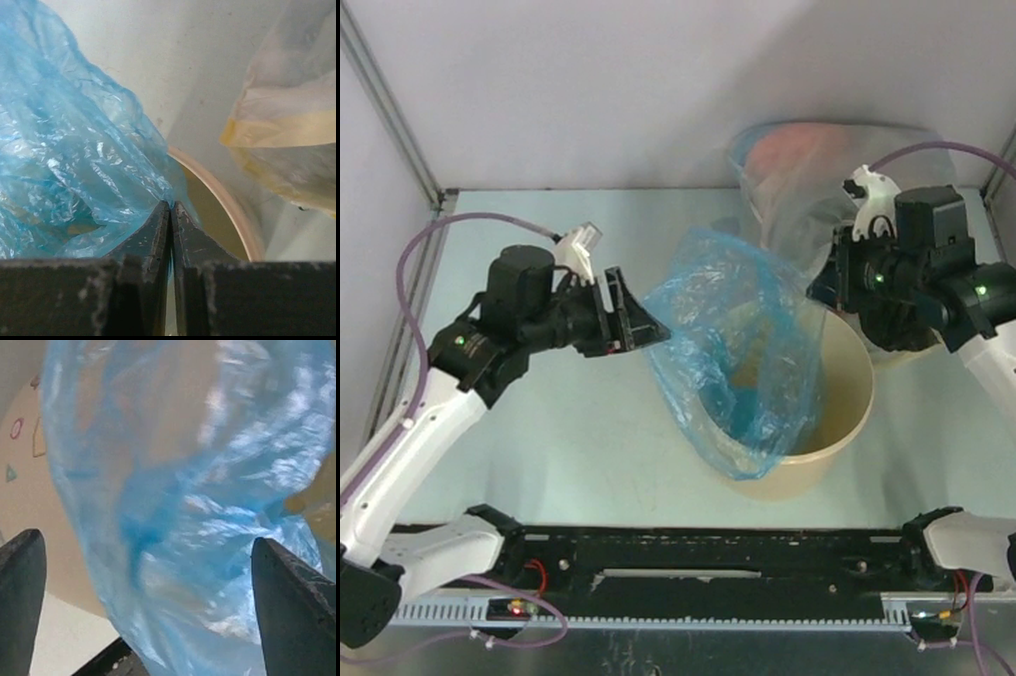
(1) What depth would a depth sensor at the camera report for the surface at (19,637)?
Solution: Roughly 12.3 centimeters.
(2) At what distance from the camera does the surface at (102,641) appear?
Solution: Roughly 46.7 centimeters.
(3) Range to the surface at (18,498)?
Solution: Roughly 34.6 centimeters.
